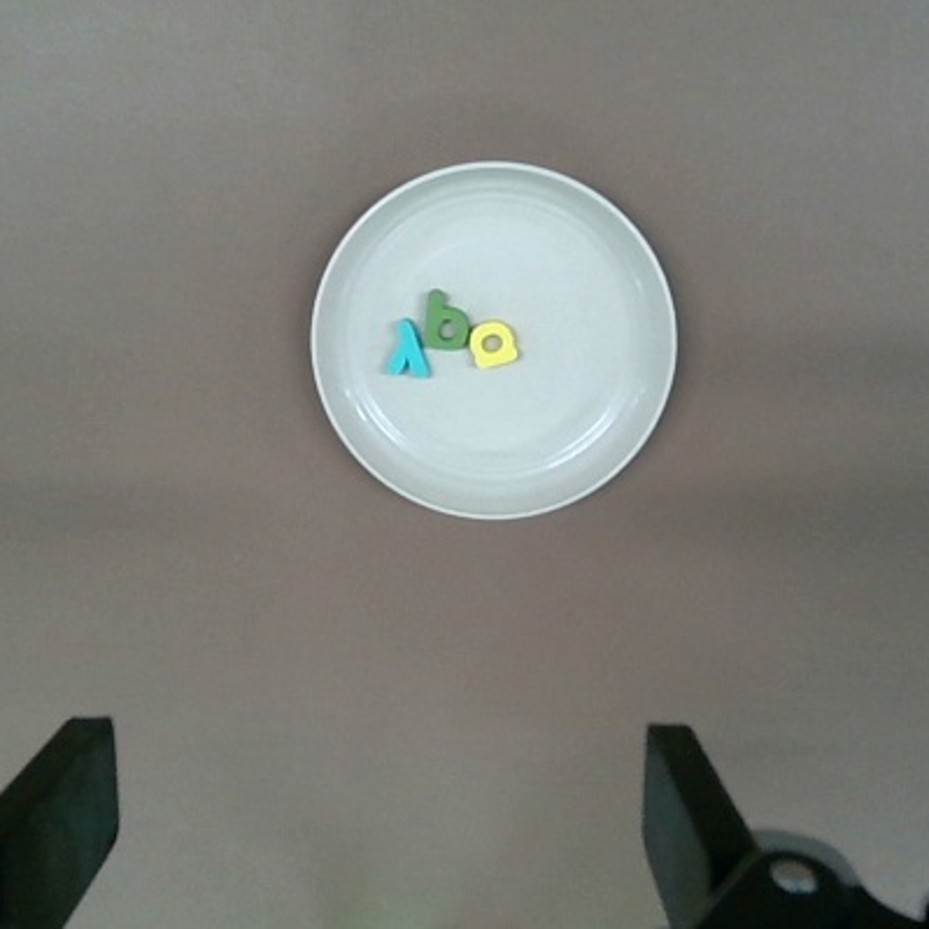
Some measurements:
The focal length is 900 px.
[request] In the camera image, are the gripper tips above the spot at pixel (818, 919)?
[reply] Yes.
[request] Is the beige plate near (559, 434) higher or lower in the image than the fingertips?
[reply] Higher.
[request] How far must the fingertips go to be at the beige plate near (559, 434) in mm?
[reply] About 370 mm.
